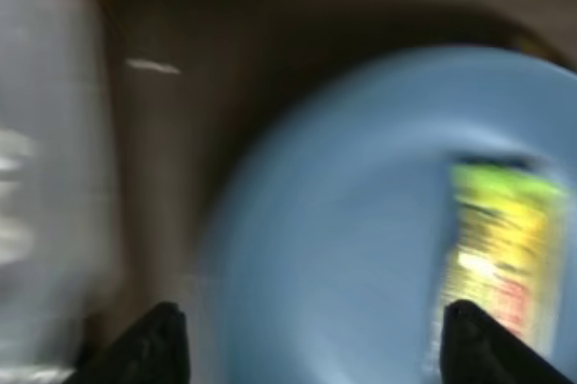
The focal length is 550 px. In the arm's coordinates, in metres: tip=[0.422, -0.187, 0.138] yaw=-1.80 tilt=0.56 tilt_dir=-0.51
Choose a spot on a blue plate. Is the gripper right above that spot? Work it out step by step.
Blue plate: at (332, 229)
Spot straight below the gripper: (253, 245)
Offset right in the picture ≈ 0.035 m
Offset up in the picture ≈ 0.004 m
Picture right, in the arm's axes = (cos(yaw), sin(yaw)) = (cos(-1.80), sin(-1.80)) = (-0.227, -0.974)
Picture up, in the arm's axes = (-sin(yaw), cos(yaw)) = (0.974, -0.227)
Move = offset right × picture right + offset up × picture up = 0.035 × (-0.227, -0.974) + 0.004 × (0.974, -0.227) = (-0.004, -0.035) m
Target = tip + move = (0.422, -0.187) + (-0.004, -0.035) = (0.418, -0.222) m
Distance to move = √((-0.004)² + (-0.035)²) = 0.035 m
Lined up (within 0.02 m)? 0.035 ≥ 0.02, so no
